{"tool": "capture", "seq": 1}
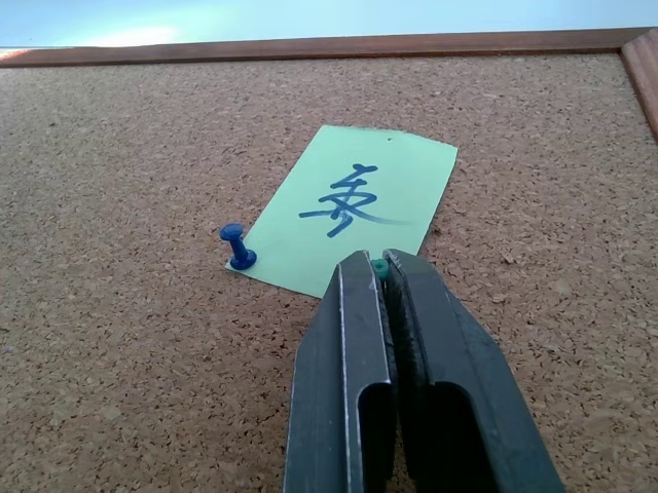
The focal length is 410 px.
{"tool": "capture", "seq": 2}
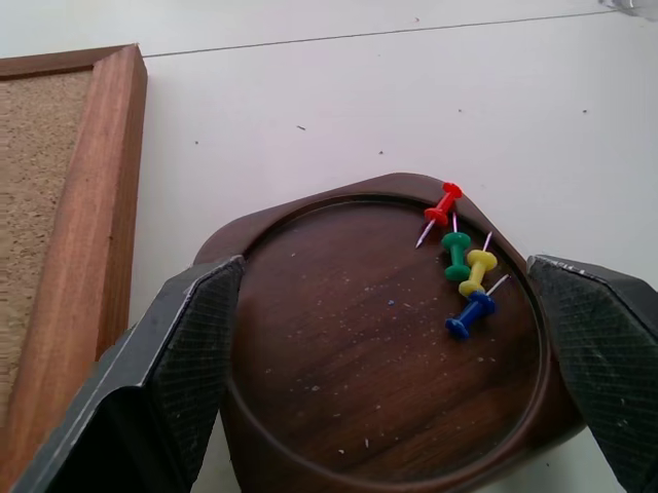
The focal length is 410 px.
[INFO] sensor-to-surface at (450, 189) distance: 137 millimetres
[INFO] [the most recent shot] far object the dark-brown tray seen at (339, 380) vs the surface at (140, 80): the surface at (140, 80)
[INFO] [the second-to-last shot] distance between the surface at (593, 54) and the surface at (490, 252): 122 millimetres
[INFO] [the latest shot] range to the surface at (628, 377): 67 millimetres
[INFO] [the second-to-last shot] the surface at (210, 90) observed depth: 190 millimetres
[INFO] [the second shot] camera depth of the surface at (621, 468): 69 millimetres
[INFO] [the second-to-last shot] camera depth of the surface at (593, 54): 169 millimetres
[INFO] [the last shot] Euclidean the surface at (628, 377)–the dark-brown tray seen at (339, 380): 58 millimetres
